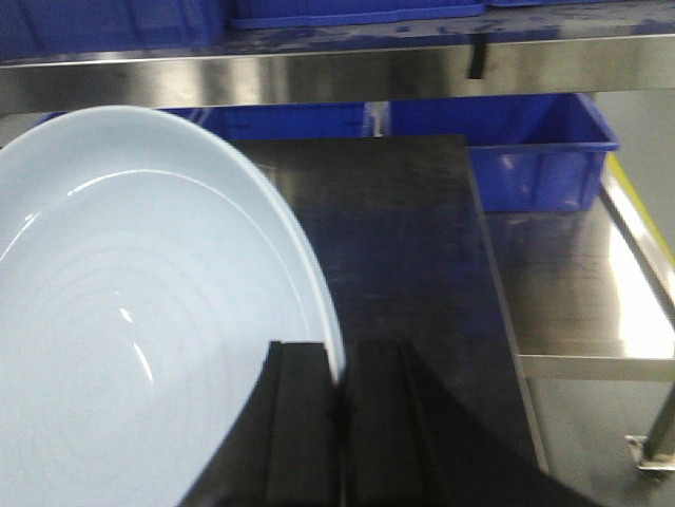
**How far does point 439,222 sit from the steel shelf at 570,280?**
approx 21.1in

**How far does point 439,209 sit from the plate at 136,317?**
approx 15.0in

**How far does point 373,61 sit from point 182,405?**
approx 20.8in

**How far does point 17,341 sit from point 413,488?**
approx 6.0in

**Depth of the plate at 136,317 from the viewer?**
I'd say 6.5in.

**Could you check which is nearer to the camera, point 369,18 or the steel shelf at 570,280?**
Closer: point 369,18

